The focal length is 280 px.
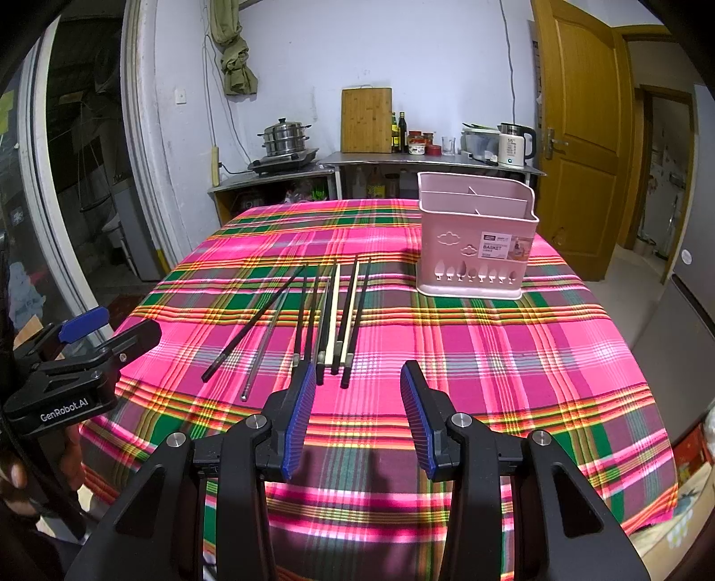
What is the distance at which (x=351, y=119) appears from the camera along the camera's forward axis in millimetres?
1432

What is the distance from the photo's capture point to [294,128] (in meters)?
1.280

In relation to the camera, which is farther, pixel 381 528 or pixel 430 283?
pixel 430 283

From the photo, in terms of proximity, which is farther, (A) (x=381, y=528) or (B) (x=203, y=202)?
(B) (x=203, y=202)

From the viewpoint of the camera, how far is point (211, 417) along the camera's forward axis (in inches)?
8.53

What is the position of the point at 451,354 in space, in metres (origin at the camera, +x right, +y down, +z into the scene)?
(0.096, 0.054, 0.262)

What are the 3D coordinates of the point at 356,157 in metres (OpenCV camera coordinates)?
(0.001, -0.762, 1.333)

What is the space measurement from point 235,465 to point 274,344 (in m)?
0.243

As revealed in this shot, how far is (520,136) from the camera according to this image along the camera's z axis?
1.011 m

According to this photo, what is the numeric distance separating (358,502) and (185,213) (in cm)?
150.0

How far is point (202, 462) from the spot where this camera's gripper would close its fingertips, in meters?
0.083

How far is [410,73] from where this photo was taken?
1235 millimetres

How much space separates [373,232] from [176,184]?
46.79 inches

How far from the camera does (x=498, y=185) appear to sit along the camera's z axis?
1.064 ft

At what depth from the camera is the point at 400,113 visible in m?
1.386

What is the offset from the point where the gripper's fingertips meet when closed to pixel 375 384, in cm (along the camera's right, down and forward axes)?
(1.6, 3.9, 11.2)

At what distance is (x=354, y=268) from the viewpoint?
40.4 centimetres

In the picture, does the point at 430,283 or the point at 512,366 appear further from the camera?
the point at 430,283

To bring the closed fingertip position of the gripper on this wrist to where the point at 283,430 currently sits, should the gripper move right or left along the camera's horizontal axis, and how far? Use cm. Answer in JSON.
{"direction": "left", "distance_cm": 2.3}

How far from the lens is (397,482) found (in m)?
0.165

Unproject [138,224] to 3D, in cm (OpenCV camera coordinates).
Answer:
(-151.3, -52.8, 141.4)

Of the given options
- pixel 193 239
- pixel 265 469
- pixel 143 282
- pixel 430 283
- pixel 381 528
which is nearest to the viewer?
pixel 265 469

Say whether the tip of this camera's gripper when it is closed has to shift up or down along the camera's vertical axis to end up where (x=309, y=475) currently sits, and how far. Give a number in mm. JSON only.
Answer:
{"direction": "down", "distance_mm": 94}

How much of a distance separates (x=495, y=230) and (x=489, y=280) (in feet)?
0.224

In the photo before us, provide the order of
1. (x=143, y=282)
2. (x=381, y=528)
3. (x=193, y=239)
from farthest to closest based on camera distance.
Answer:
(x=143, y=282) → (x=193, y=239) → (x=381, y=528)

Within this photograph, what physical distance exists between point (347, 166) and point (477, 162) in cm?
74.3

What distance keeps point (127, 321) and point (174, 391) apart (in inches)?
8.72
